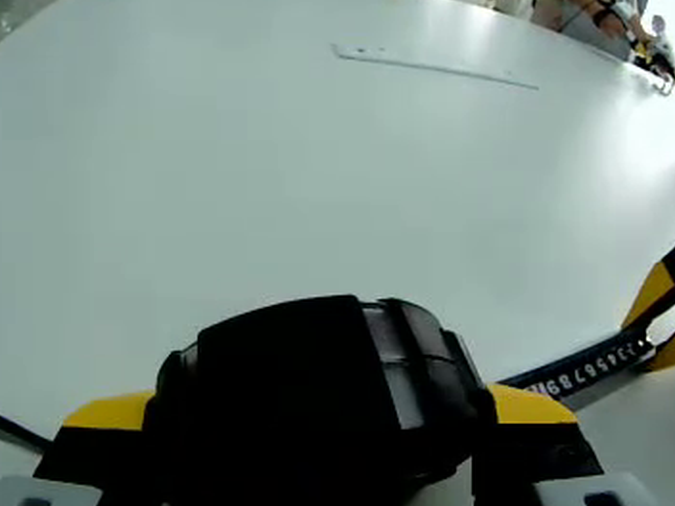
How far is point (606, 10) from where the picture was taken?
954mm

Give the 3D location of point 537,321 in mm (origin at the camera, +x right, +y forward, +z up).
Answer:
(112, 209, -40)

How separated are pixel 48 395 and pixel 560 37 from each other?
1.428 m

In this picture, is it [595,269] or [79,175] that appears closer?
[79,175]

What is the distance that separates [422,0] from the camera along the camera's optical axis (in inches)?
33.53

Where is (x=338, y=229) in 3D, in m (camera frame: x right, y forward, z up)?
(0.000, 0.229, 0.013)

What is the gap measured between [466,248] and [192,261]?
0.157 meters

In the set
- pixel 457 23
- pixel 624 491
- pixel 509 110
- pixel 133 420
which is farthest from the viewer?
pixel 457 23

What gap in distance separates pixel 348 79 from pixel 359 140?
0.392 ft

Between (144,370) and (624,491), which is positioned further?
(144,370)

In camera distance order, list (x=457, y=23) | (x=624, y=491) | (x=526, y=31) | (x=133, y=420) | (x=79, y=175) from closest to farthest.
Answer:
(x=624, y=491) → (x=133, y=420) → (x=79, y=175) → (x=457, y=23) → (x=526, y=31)

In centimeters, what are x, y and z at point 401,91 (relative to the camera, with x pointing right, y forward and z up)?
(6.6, 39.0, 16.4)

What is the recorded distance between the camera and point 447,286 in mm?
215

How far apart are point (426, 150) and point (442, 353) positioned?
0.251 metres

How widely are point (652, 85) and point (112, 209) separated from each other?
1501mm

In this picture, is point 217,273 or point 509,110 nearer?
point 217,273

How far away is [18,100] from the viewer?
0.855ft

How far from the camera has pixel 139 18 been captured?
0.441 metres

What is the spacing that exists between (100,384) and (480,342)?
6.85 inches

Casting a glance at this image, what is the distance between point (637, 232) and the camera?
0.300m

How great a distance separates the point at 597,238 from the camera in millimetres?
276

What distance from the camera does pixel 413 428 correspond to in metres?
0.075

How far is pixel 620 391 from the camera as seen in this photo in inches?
7.08
